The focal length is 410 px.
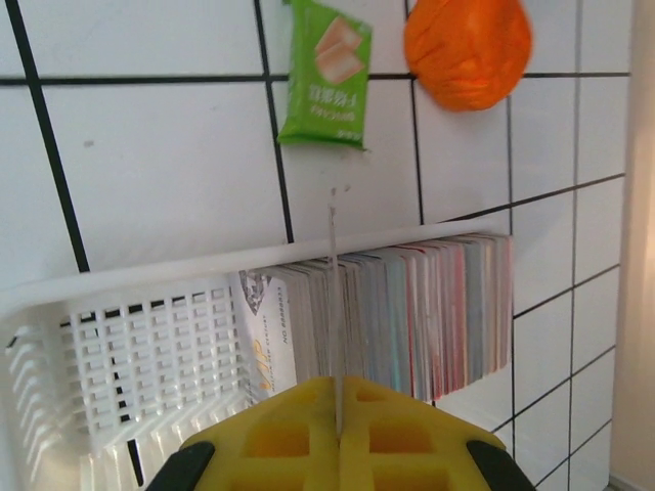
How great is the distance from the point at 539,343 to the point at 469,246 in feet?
0.736

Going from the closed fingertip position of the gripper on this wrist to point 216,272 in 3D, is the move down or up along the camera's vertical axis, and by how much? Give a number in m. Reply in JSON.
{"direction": "up", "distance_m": 0.025}

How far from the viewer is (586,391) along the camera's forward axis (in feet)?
1.477

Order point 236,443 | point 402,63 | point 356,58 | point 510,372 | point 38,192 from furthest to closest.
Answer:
1. point 510,372
2. point 402,63
3. point 356,58
4. point 38,192
5. point 236,443

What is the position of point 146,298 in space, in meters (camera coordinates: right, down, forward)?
(-0.083, 0.022, 0.186)

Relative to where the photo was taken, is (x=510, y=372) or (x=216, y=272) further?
(x=510, y=372)

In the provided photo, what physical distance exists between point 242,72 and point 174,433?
0.600 ft

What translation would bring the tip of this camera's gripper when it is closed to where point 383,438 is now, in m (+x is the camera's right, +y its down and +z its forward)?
(0.008, -0.001, -0.022)

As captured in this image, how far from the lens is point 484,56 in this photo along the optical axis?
0.221m

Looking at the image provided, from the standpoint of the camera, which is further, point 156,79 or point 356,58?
point 356,58

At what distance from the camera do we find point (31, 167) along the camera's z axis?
15.9 cm

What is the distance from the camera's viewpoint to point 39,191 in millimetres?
161

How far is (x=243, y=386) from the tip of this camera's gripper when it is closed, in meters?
0.139

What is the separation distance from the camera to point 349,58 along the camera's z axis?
213 mm

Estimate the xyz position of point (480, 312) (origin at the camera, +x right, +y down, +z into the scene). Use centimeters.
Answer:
(8.8, 3.6, 23.2)

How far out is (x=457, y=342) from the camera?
0.224 meters

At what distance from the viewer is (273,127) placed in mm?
211

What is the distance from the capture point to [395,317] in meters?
0.196

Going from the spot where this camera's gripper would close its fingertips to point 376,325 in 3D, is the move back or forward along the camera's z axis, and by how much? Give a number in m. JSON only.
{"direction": "forward", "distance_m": 0.097}

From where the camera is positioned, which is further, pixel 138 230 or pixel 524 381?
pixel 524 381

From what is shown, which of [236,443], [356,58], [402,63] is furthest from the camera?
[402,63]

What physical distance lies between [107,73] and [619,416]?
2.099 feet

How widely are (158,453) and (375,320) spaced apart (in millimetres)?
126

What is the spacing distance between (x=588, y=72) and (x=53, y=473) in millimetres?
482

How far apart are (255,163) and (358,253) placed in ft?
0.231

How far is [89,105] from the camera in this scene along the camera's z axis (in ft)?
0.546

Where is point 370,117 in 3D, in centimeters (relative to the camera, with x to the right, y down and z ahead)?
(2.6, -8.0, 24.3)
